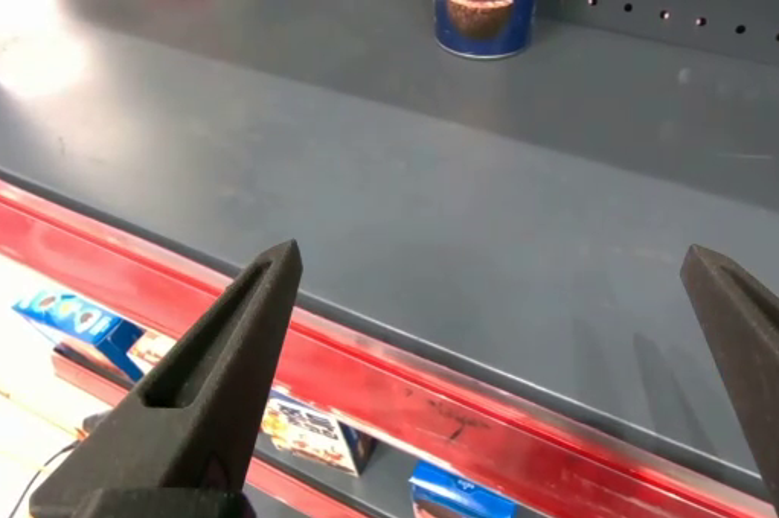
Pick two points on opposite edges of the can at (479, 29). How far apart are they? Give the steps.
Actual span ≈ 6.2 cm
Edge pixels: (435, 29), (529, 29)
Span in pixels = 529 - 435 = 94 px
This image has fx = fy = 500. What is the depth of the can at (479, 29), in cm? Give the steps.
Distance from the camera = focal length * actual span / span in pixels = 500 * 6.2 / 94 = 33.0 cm
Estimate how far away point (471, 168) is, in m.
0.256
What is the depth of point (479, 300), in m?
0.203
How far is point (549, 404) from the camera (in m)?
0.180
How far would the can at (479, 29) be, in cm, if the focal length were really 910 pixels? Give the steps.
Distance from the camera = focal length * actual span / span in pixels = 910 * 6.2 / 94 = 60.0 cm
